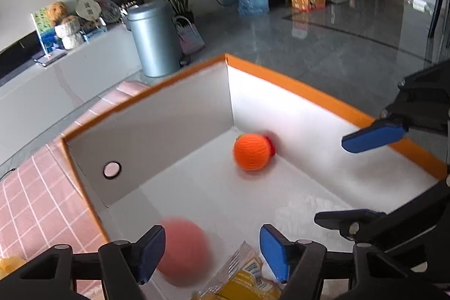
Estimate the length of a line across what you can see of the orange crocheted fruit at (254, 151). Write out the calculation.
Actual span ≈ 4.0 cm
Edges: (254, 134), (254, 170)
Span in the image = 170 - 134 = 36 px
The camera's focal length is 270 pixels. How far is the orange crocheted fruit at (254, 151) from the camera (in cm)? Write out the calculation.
Distance from the camera = focal length × actual span / span in the image = 270 × 4.0 / 36 = 30.0 cm
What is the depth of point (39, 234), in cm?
28.9
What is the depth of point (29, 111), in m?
1.144
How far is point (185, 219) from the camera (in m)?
0.270
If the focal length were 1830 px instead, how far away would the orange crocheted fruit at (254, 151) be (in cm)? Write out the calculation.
Distance from the camera = focal length × actual span / span in the image = 1830 × 4.0 / 36 = 203.3 cm
